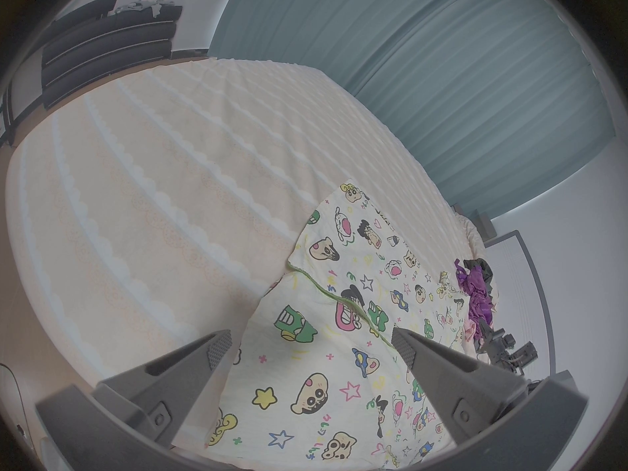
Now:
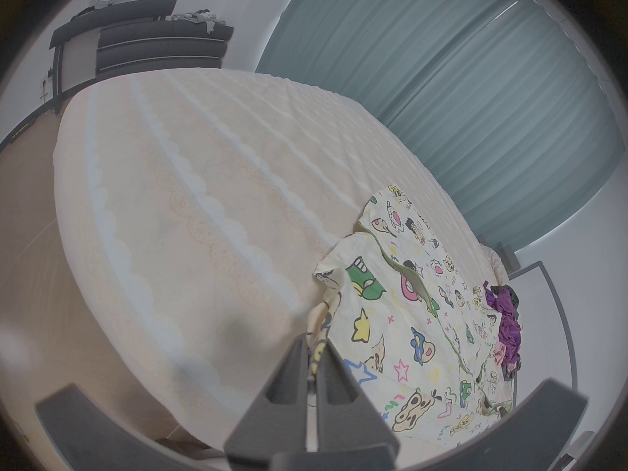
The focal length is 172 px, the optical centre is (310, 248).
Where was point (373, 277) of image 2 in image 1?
[303, 322]
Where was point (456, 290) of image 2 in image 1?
[416, 285]
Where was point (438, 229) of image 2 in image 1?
[402, 217]
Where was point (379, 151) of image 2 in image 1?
[337, 134]
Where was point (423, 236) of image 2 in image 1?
[379, 238]
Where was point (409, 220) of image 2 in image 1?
[363, 222]
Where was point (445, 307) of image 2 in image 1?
[397, 313]
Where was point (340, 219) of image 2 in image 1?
[271, 258]
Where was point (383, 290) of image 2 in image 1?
[314, 333]
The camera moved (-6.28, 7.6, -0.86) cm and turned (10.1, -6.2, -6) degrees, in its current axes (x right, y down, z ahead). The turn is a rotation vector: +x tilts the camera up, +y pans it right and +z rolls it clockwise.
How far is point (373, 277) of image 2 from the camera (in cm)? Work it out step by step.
Same point in image 1: (303, 322)
Lens distortion: small
With the camera's turn undone = (303, 322) rotated by (-10.1, 6.2, 6) degrees = (312, 361)
Parallax in y = 361 - 277 = 84 px
Pixels from centre = 361 - 248 = 113 px
Depth = (focal length × move down - pixels from centre × move ahead) / parallax = (172 × 7.6 - 113 × (-0.86)) / 84 = (1307.2 - (-97.18)) / 84 = 1404.38 / 84 = 16.7 cm
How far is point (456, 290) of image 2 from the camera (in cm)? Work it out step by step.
Same point in image 1: (416, 285)
Lens distortion: too large to triangulate
Estimated depth ≈ 30.9 cm
